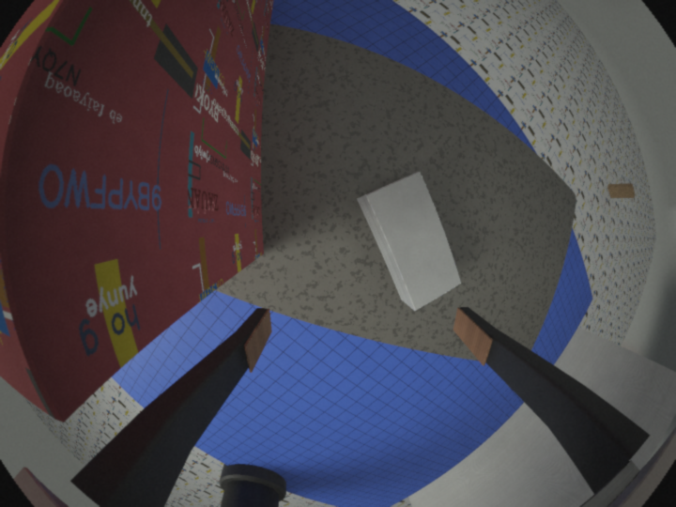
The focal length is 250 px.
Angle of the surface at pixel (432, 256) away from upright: 90 deg
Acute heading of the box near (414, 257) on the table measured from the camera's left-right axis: 64 deg
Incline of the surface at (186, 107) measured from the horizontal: 90 deg
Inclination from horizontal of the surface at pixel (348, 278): 0 deg
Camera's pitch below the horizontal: 80 deg
